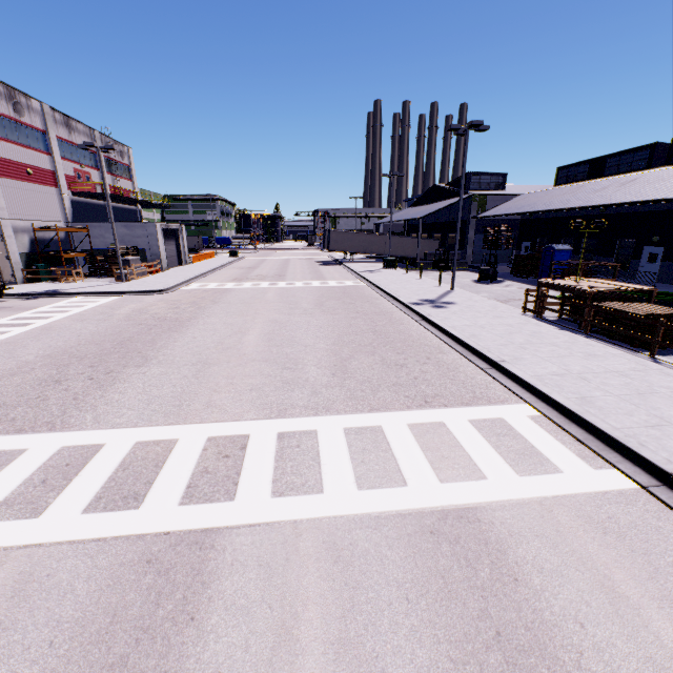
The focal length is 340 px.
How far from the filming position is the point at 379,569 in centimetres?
419

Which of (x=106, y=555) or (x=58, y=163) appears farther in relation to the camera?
(x=58, y=163)

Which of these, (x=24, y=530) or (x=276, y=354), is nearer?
(x=24, y=530)

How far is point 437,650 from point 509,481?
121 inches

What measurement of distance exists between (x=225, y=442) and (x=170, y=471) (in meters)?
1.11

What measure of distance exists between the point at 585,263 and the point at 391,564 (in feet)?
88.7

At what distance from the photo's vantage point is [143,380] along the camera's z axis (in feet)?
31.7

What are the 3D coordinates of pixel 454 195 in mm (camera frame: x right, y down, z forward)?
(14744, -17627, 41938)

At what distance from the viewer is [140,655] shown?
3342 mm

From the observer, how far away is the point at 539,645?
341 cm

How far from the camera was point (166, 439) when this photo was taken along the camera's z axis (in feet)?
22.6

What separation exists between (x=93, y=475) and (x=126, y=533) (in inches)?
68.9

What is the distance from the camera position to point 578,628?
356 cm

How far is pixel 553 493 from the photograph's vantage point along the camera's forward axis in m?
5.39

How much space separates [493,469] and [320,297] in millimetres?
17439

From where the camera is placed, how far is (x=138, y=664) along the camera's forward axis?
10.7ft

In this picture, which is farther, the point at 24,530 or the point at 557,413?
the point at 557,413

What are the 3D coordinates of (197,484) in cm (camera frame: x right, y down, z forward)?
(-233, 247, 563)

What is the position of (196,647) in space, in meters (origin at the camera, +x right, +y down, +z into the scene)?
(-1.42, 3.15, 3.41)

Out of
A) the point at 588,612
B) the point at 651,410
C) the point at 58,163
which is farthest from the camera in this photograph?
the point at 58,163

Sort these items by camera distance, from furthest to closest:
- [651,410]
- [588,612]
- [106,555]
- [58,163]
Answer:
[58,163]
[651,410]
[106,555]
[588,612]

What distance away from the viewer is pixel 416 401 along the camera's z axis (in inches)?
330

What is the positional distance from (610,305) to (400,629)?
1366 cm
